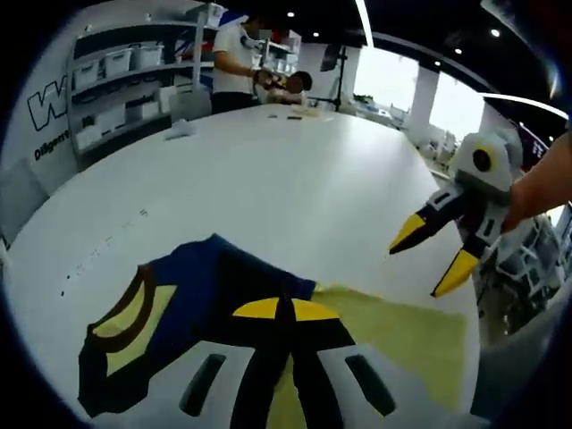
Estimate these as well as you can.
[INFO] depth to the spot at pixel 382,88: 3910 mm
[INFO] deeper of the spot at pixel 365,86 and the spot at pixel 342,343: the spot at pixel 365,86
[INFO] the spot at pixel 365,86 to the spot at pixel 342,343 straight line: 5826 mm
[INFO] farther object (the spot at pixel 235,86 | the spot at pixel 327,277): the spot at pixel 235,86
